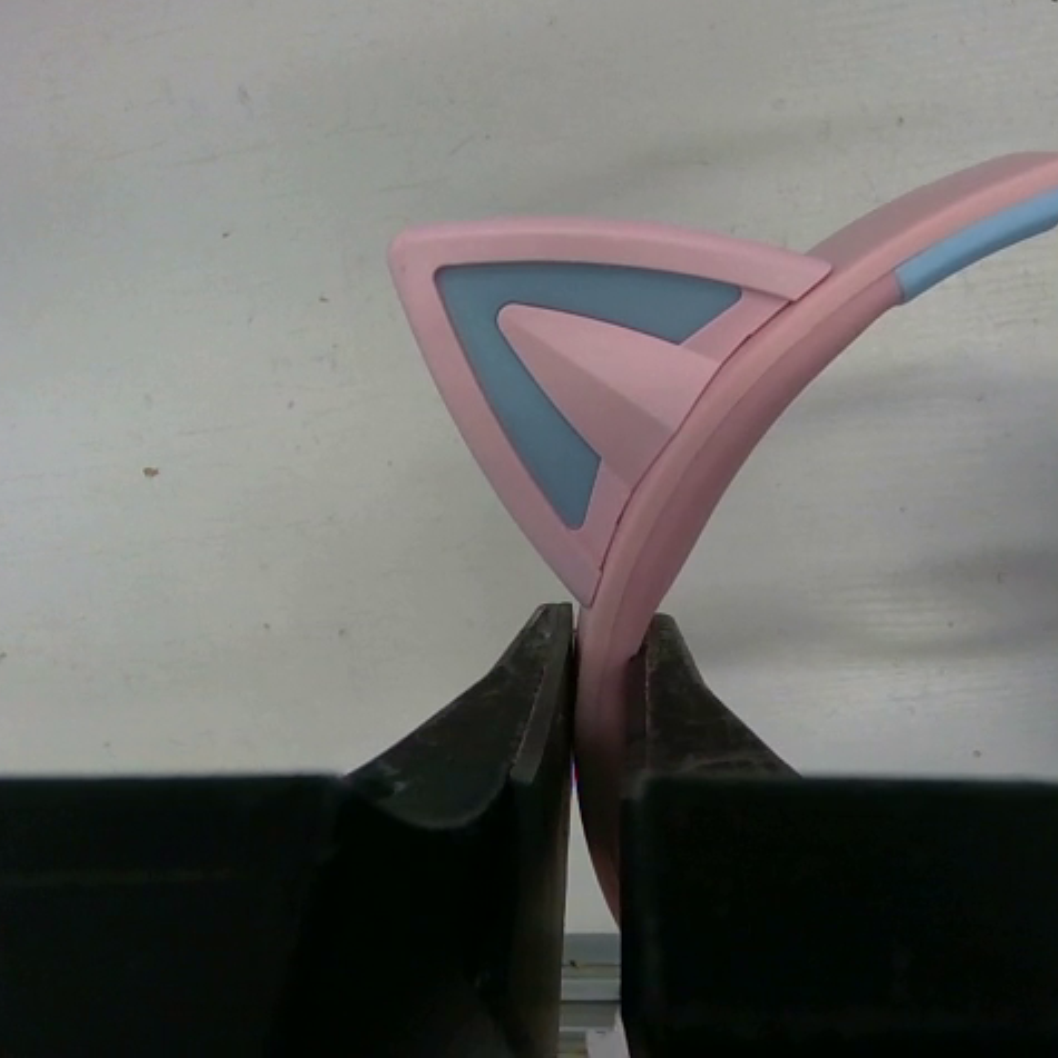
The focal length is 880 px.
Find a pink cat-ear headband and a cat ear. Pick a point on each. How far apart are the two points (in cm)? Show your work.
Pink cat-ear headband: pixel (611, 361), depth ≈ 10.8 cm
Cat ear: pixel (573, 335), depth ≈ 10.7 cm
Difference in the image plane ≈ 0.6 cm
Depth difference = 10.8 − 10.7 = 0.1 cm
Straight-line distance = √(difference in the image plane² + depth difference²) = √(0.6² + 0.1²) = 0.6 cm
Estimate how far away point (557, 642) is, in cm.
12.3
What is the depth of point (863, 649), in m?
0.319
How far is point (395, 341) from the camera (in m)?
0.332
